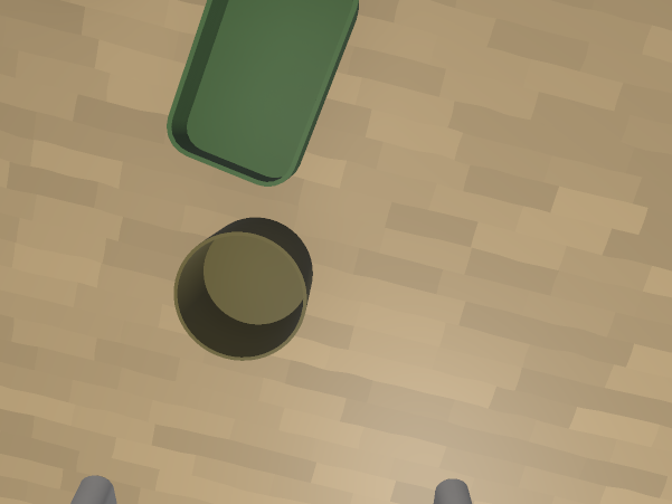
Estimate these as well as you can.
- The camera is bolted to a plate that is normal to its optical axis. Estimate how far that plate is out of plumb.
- About 78 degrees.
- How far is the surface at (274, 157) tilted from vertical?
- About 90 degrees.
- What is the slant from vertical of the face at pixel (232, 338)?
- About 1 degree.
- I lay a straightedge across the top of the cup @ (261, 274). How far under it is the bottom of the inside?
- About 2.2 inches.
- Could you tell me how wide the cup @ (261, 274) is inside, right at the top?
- About 2.8 inches.
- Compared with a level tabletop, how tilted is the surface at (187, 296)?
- About 90 degrees.
